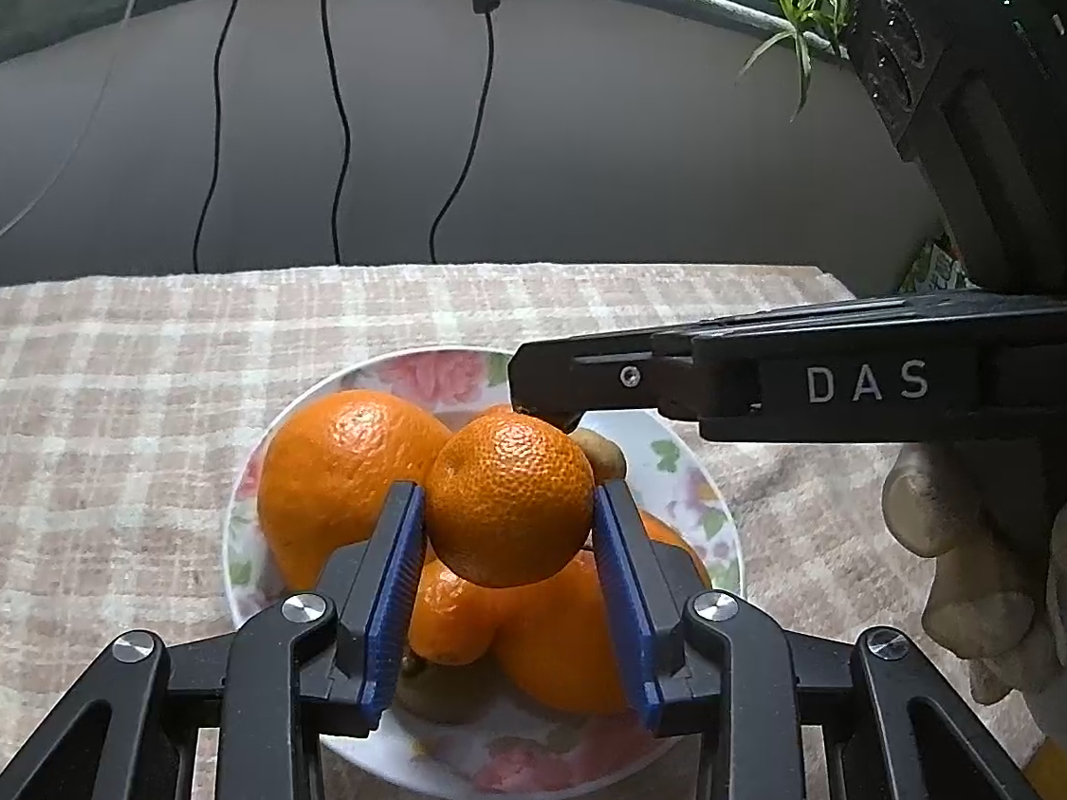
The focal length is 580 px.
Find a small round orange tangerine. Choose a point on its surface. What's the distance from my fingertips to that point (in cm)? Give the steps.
Where the fingertips would meet: at (508, 499), depth ≈ 13.1 cm
Small round orange tangerine: at (509, 500), depth ≈ 10.6 cm
Ahead = object depth - fingertip depth = 10.6 - 13.1 = -2.5 cm
Right of the fingertips ≈ 0.0 cm
Down from the fingertips ≈ -0.6 cm
Distance = sqrt(ahead^2 + right^2 + down^2) = sqrt((-2.5)^2 + 0.0^2 + (-0.6)^2) = 2.6 cm
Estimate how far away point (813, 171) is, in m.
0.55
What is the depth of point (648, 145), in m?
0.48
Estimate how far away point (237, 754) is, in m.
0.05
